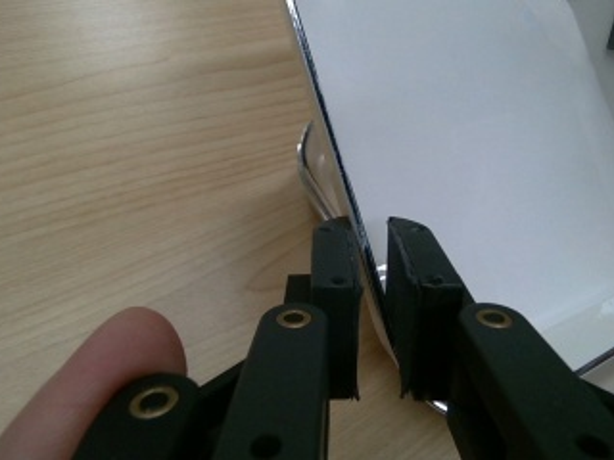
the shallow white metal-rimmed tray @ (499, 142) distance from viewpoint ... 16 cm
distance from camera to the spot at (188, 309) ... 15 cm
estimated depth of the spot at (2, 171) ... 17 cm
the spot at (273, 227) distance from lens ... 18 cm
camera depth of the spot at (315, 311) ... 7 cm
